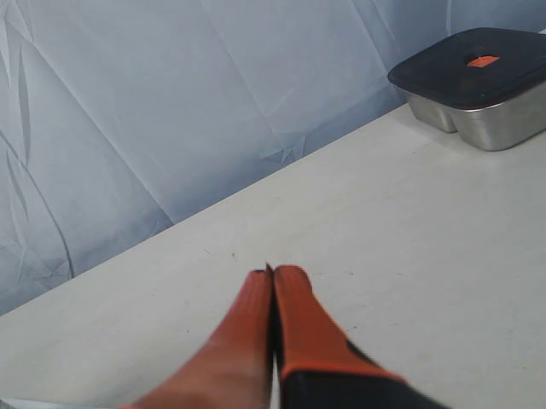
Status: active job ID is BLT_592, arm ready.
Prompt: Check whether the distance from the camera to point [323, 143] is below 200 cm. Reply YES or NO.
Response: YES

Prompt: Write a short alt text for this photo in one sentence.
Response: Orange and black gripper fingers over a pale tabletop, with a dark-topped metal container near a light sheet.

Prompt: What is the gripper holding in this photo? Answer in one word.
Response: Nothing

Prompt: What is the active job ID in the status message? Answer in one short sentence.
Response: The active job ID is BLT_592.

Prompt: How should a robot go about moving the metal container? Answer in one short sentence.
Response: Grip it securely by its metal sides and keep it level, rather than lifting it by its top.

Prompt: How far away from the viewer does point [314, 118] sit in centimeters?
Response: about 75.3 cm

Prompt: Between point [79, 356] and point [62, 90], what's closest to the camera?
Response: point [79, 356]

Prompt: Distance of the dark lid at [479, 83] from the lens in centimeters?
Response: about 49.0 cm

